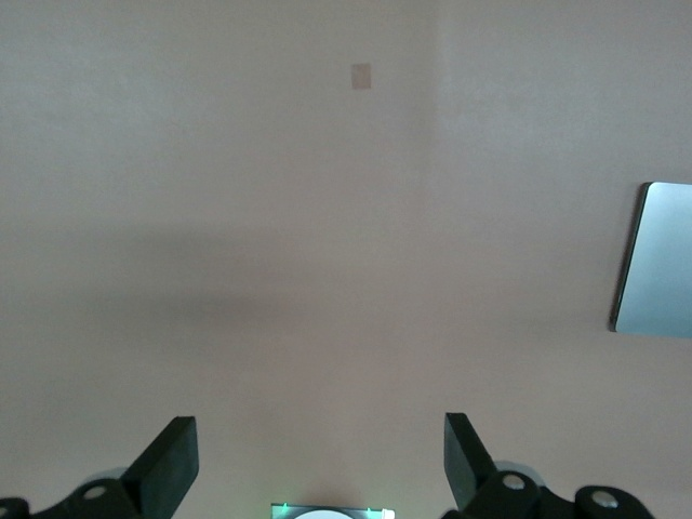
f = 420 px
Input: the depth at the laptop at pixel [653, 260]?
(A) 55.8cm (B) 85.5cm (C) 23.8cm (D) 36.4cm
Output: A
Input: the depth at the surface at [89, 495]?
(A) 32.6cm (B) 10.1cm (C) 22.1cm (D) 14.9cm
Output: B
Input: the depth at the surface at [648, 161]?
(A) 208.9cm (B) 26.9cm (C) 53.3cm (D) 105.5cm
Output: C
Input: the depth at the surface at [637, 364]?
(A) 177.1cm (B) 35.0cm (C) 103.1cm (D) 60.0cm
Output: D
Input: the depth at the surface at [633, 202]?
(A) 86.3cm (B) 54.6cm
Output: B
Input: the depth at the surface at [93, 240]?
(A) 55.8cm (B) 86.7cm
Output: A
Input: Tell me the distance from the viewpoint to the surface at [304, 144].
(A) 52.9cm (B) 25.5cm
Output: A
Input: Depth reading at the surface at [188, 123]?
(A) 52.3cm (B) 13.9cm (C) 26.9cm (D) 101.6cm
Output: A
